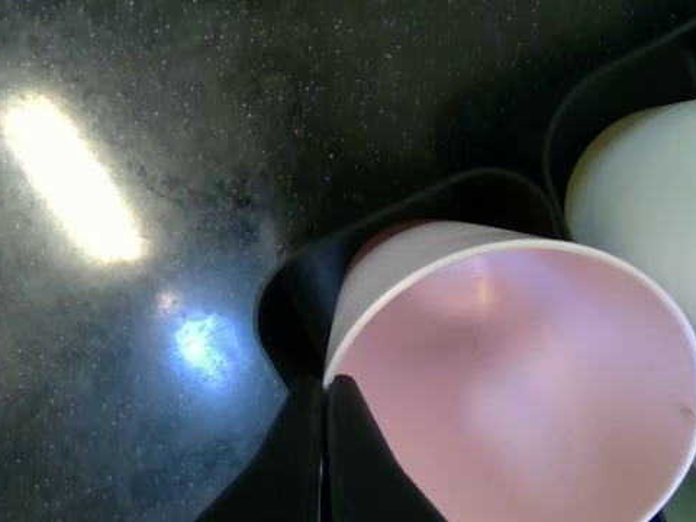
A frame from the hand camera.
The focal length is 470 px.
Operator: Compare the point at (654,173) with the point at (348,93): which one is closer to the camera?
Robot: the point at (654,173)
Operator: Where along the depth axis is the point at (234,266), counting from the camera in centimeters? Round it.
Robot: 17 centimetres
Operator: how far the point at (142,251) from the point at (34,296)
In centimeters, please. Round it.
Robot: 4 centimetres
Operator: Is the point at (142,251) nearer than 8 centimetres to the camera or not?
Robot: no
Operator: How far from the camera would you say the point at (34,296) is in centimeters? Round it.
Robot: 15 centimetres
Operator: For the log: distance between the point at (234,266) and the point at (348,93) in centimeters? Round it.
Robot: 7 centimetres
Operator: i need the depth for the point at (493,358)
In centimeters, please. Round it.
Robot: 16 centimetres
